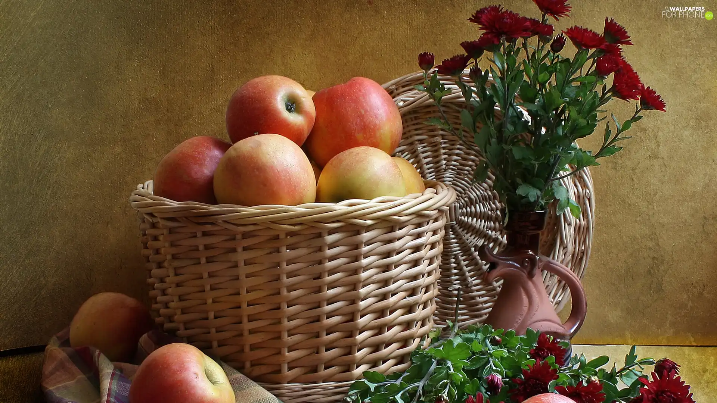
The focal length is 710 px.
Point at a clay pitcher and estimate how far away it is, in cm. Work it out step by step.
Location: (529, 282)
Edges: (509, 216), (556, 338)
Span in pixels = sqrt((556 - 509)^2 + (338 - 216)^2) = 131 px
True span: about 10.7 cm
Depth = focal length * true span / span in pixels = 710 * 10.7 / 131 = 58.0 cm
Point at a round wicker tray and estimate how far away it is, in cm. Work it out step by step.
Location: (480, 207)
Edges: (391, 80), (557, 308)
Span in pixels = sqrt((557 - 391)^2 + (308 - 80)^2) = 282 px
True span: about 27.7 cm
Depth = focal length * true span / span in pixels = 710 * 27.7 / 282 = 69.7 cm
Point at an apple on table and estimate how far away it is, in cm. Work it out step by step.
Location: (110, 325)
Edges: (70, 327), (153, 323)
Span in pixels = sqrt((153 - 70)^2 + (327 - 323)^2) = 83 px
True span: about 7.2 cm
Depth = focal length * true span / span in pixels = 710 * 7.2 / 83 = 61.6 cm
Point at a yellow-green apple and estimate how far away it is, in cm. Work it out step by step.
Location: (264, 173)
Edges: (214, 173), (313, 173)
Span in pixels = 313 - 214 = 99 px
True span: about 7.1 cm
Depth = focal length * true span / span in pixels = 710 * 7.1 / 99 = 50.9 cm
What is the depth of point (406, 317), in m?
0.541
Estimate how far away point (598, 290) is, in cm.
77.6
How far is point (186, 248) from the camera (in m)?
0.514
